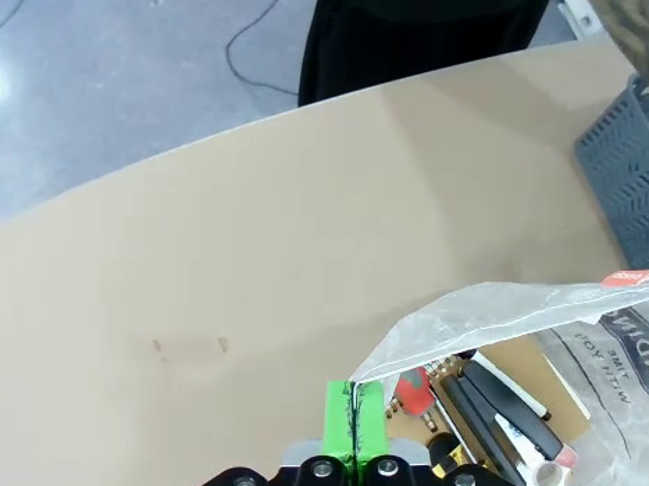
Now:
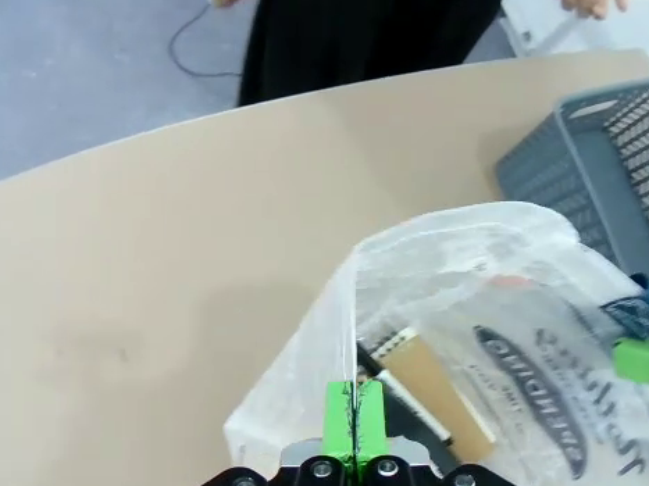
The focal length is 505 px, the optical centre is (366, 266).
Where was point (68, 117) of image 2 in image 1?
[136, 125]
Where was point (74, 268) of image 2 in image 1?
[160, 264]
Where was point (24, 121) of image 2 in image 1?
[92, 132]
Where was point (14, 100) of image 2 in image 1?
[80, 112]
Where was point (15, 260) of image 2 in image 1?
[101, 258]
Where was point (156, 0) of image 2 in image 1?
[214, 7]
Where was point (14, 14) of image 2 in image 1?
[73, 29]
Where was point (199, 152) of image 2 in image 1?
[279, 146]
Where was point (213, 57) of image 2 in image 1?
[276, 60]
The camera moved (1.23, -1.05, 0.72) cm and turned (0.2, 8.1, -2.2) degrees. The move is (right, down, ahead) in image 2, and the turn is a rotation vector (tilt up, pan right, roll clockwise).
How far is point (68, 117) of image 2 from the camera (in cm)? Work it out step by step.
Match in image 1: (136, 125)
Lens distortion: too large to triangulate
Depth ~ 126.5 cm
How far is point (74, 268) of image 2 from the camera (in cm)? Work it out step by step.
Match in image 1: (160, 264)
Lens distortion: too large to triangulate
Depth ~ 38.5 cm
